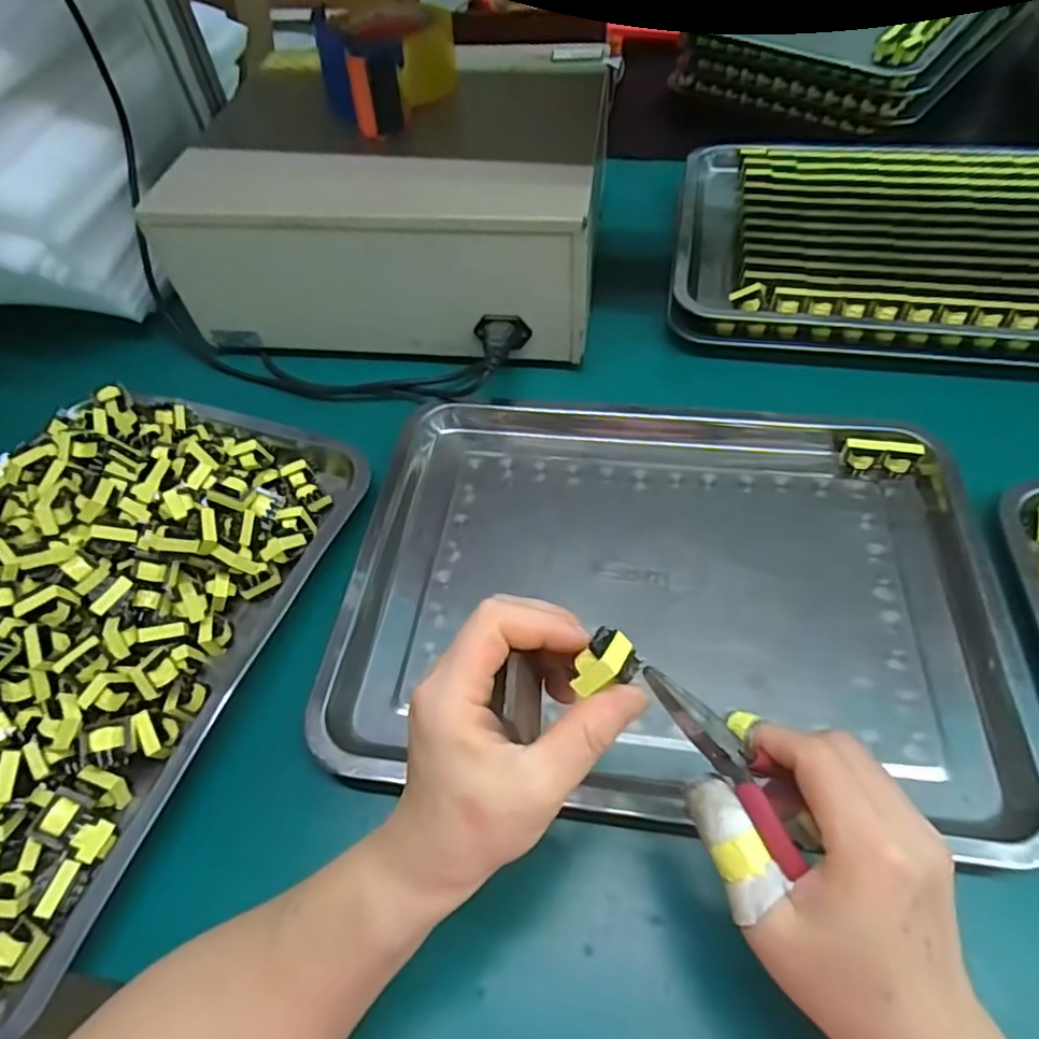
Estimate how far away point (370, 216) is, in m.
0.509
